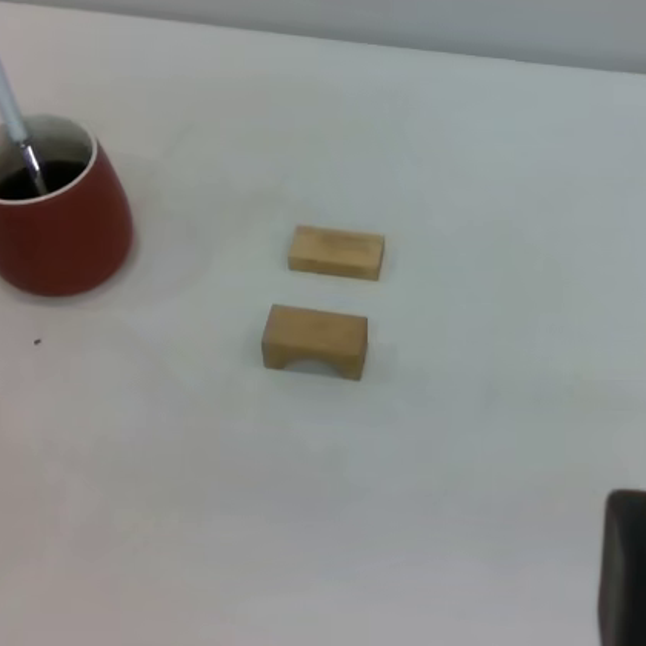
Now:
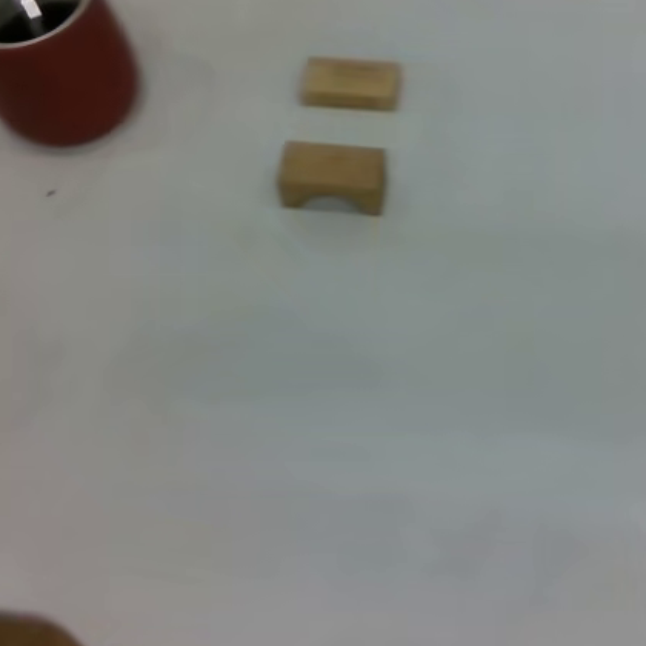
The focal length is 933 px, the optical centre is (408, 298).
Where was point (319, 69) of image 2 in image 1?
[306, 238]
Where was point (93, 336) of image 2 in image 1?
[64, 490]
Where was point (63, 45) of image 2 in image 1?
[66, 204]
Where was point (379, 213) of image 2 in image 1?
[359, 377]
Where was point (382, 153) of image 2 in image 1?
[364, 320]
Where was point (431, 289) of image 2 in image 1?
[407, 457]
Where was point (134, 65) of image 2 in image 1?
[129, 223]
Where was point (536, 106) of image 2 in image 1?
[511, 283]
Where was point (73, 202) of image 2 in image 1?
[56, 353]
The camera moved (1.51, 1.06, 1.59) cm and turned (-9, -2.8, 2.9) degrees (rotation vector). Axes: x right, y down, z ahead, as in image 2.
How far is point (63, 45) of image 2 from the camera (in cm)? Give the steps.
In image 1: (66, 204)
Lens distortion: small
With the camera's turn undone = (66, 204) rotated by (9, 2.8, -2.9) degrees = (100, 72)
Parallax in x = 100 − 63 = 37 px
Pixels from centre = 100 − 408 = -308 px
Depth = (focal length × move right − pixels from centre × move ahead) / parallax = (933 × 1.51 − (-308) × 1.59) / 37 = (1408.83 − (-489.72)) / 37 = 1898.55 / 37 = 51.3 cm
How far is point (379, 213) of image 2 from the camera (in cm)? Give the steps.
In image 1: (359, 377)
Lens distortion: small
With the camera's turn undone = (359, 377) rotated by (9, 2.8, -2.9) degrees = (405, 231)
Parallax in x = 405 − 379 = 26 px
Pixels from centre = 405 − 408 = -3 px
Depth = (focal length × move right − pixels from centre × move ahead) / parallax = (933 × 1.51 − (-3) × 1.59) / 26 = (1408.83 − (-4.77)) / 26 = 1413.6 / 26 = 54.4 cm
